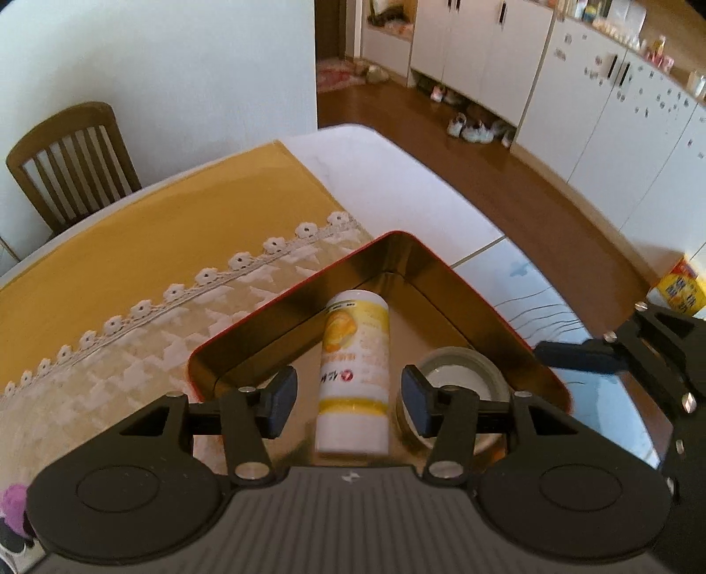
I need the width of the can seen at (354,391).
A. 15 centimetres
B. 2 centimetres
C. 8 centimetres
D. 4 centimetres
D
